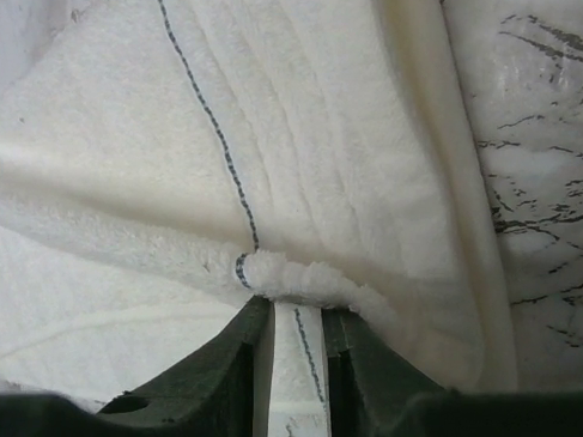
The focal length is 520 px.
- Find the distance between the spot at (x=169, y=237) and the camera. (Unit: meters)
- 0.18m
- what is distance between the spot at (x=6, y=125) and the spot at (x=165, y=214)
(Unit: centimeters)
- 11cm
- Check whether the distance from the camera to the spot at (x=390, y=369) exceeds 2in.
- yep
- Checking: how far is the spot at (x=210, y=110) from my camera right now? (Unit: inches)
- 6in
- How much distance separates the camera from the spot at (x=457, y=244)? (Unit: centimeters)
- 12cm
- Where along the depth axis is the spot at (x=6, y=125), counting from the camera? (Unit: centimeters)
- 24cm
